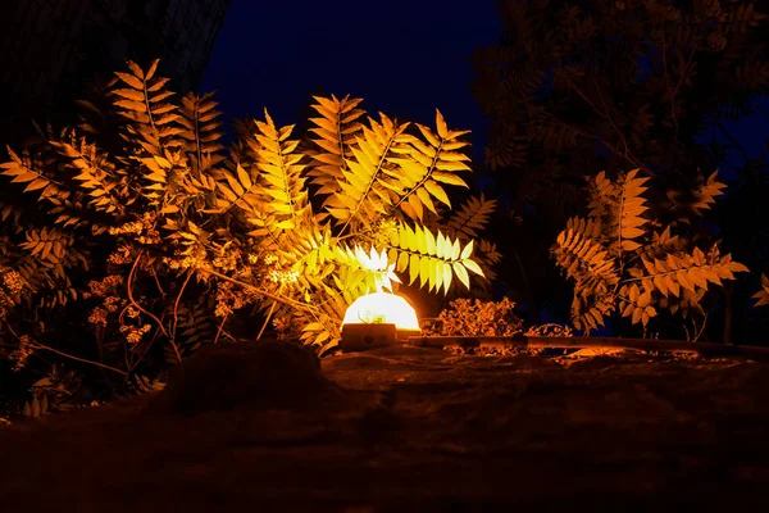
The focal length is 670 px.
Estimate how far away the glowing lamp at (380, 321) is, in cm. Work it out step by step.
Edge pixels: (340, 334), (417, 316)
True size ≈ 35.9 cm
Size in pixels = √((417 - 340)² + (334 - 316)²) = 79 px
Distance = focal length · true size / size in pixels = 670 · 35.9 / 79 = 304.5 cm
